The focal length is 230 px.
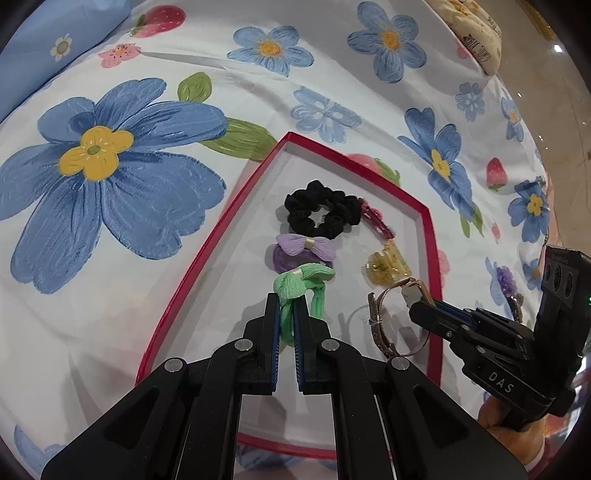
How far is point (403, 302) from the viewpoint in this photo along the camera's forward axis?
194mm

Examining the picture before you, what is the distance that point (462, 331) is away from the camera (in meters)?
0.11

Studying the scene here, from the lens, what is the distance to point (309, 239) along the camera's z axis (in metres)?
0.17

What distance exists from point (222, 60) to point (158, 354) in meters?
0.36

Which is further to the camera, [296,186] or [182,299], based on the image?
[296,186]

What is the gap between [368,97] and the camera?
13.61 inches

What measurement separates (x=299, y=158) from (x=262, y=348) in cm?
22.4

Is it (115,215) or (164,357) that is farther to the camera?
(115,215)

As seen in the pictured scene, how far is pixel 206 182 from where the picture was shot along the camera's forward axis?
184 millimetres

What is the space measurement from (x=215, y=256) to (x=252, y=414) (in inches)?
4.44

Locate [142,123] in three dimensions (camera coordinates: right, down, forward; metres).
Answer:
(-0.152, -0.127, 0.183)

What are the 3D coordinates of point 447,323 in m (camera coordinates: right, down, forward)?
(0.116, 0.058, 0.125)

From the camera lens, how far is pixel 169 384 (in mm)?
55

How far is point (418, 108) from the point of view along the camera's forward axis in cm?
36.2

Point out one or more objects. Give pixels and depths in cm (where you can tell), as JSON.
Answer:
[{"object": "shallow red-rimmed white tray", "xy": [207, 259], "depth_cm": 14.8}, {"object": "green fabric bow hair tie", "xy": [303, 284]}, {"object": "flower-print bedsheet", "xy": [110, 177], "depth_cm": 14.9}]

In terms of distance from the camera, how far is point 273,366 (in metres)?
0.07

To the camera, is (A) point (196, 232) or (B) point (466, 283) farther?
(B) point (466, 283)

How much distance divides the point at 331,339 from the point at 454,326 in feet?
0.37
